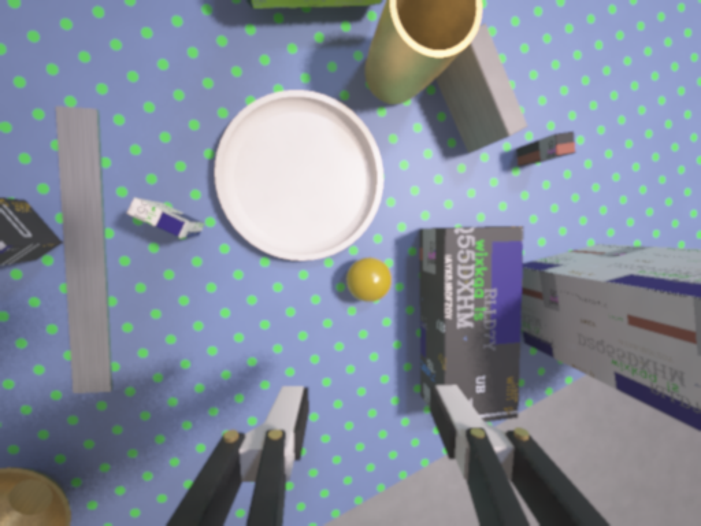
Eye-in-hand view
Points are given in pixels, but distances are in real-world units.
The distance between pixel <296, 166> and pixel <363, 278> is 11.4 centimetres.
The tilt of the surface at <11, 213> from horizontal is 90 deg.
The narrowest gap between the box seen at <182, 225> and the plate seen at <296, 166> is 2.2 centimetres.
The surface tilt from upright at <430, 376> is 0 deg.
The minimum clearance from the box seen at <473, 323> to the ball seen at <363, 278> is 3.4 centimetres.
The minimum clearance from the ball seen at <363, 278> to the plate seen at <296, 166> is 1.5 centimetres.
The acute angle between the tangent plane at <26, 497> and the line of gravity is 90 deg.
